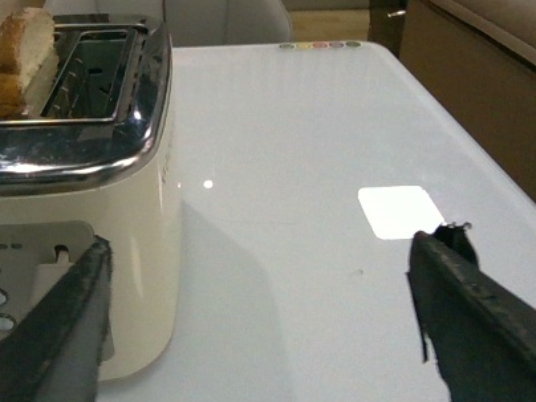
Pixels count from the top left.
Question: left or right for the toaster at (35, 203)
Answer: Left.

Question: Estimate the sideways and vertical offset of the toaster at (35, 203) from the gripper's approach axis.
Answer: Left by 3.3 inches / down by 3.5 inches.

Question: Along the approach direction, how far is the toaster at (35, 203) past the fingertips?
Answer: Roughly 4.9 inches.

